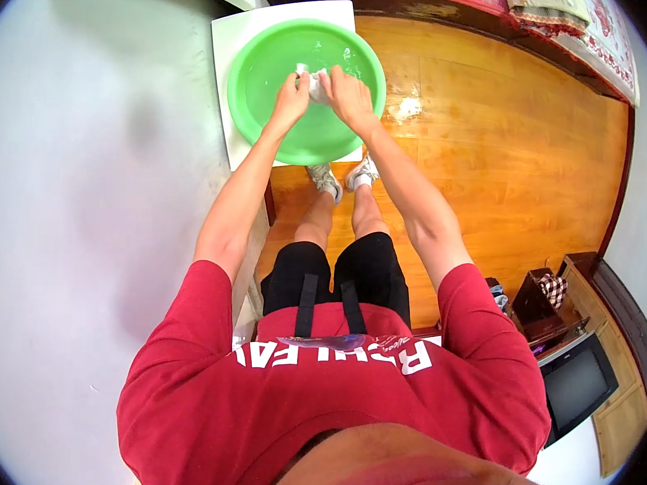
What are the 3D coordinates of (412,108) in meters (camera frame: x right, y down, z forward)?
(0.386, -0.568, 0.917)

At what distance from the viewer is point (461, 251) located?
269mm

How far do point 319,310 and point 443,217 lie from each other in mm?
321

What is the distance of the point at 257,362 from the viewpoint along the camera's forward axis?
0.794ft

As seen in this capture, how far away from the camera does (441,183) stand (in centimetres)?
113.1

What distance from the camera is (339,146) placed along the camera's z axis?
568 millimetres

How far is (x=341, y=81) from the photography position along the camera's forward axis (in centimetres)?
38.6

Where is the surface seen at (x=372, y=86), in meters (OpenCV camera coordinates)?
(0.109, -0.334, 0.458)

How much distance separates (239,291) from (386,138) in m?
0.643

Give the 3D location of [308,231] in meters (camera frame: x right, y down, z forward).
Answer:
(-0.044, -0.032, 0.714)

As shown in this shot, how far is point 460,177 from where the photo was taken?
42.82 inches

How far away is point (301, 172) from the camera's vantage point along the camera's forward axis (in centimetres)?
110.8

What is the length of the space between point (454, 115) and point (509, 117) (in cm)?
28.5

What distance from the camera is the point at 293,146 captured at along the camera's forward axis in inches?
21.96

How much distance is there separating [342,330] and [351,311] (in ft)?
0.160

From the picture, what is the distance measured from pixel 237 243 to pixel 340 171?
0.855 meters

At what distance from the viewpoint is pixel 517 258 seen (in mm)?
1272

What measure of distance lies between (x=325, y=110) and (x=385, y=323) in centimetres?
50.8
